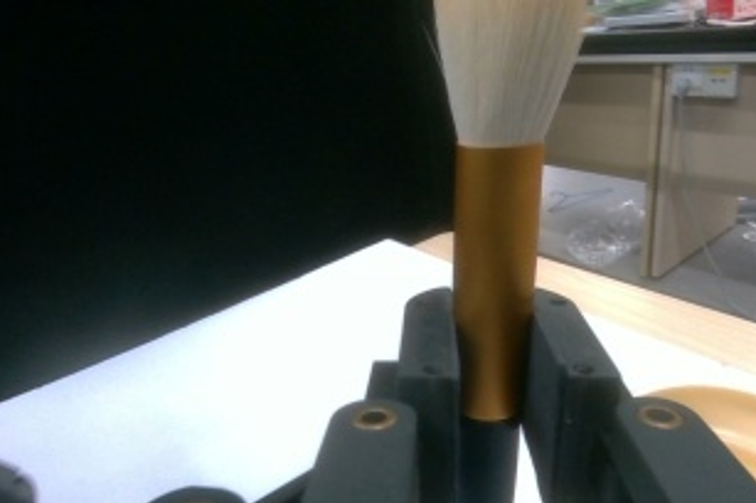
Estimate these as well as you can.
length the gold ferrule seen at (498, 171) please
A: 1cm
B: 3cm
C: 9cm
D: 5cm
Answer: D
How far back from the lens is the gold ferrule seen at (498, 171)?
A: 4cm
B: 9cm
C: 6cm
Answer: B
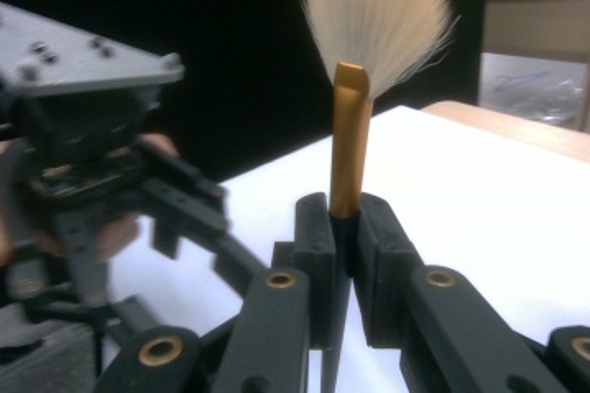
How far back from the lens is the brush seen at (378, 36)?
A: 14cm
B: 8cm
Answer: B
